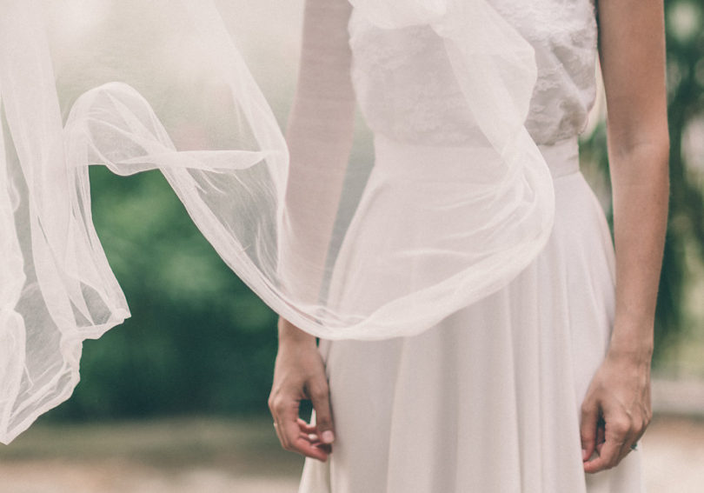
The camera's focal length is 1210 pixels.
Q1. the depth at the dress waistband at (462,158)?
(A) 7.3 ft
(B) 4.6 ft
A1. B

